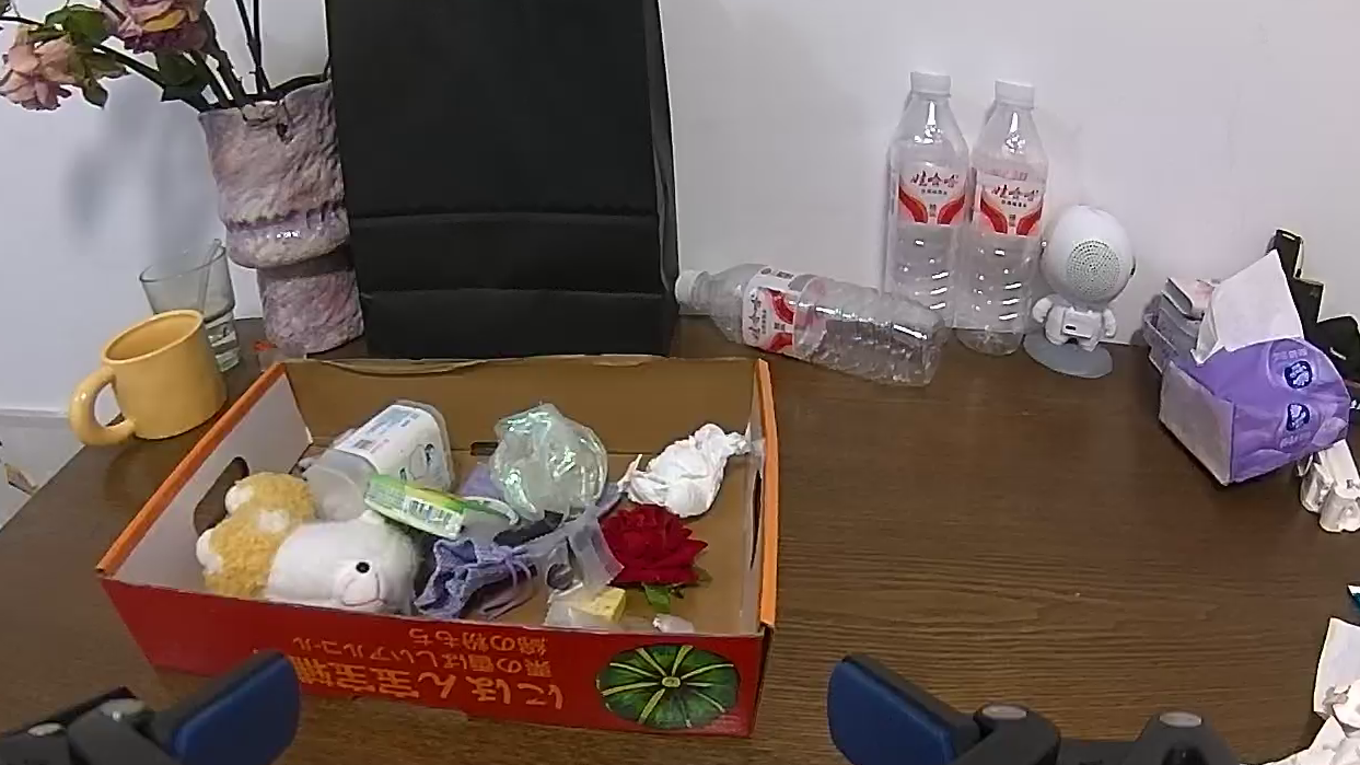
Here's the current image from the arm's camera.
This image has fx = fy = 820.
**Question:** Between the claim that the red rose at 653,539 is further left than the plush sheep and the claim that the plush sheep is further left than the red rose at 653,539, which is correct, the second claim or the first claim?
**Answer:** The second claim.

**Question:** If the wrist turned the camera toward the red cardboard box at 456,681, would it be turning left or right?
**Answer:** Left.

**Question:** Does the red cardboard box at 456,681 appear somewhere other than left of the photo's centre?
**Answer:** No.

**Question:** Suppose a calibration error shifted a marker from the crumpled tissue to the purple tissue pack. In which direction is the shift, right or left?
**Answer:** Right.

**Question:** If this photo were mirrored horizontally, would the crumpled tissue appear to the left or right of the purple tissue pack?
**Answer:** Right.

